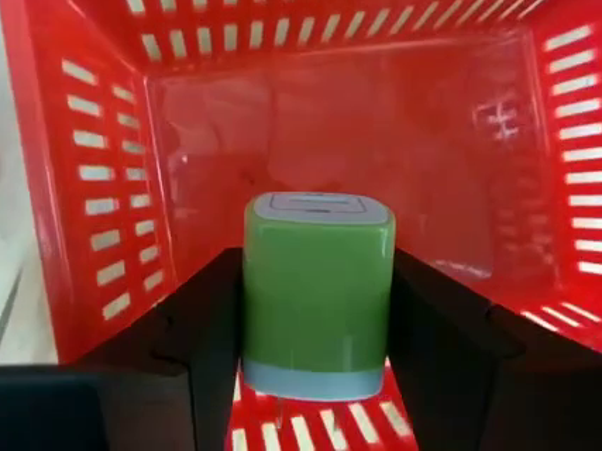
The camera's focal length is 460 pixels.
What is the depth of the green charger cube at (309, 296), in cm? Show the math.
Actual size: about 2.8 cm
Endpoints: (245, 296), (389, 298)
Size in the image = sqrt((389 - 245)^2 + (298 - 296)^2) = 144 px
Distance from the camera = focal length * actual size / size in the image = 460 * 2.8 / 144 = 8.9 cm
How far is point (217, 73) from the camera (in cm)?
13.5
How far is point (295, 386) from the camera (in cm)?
9.0
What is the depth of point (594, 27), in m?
0.12
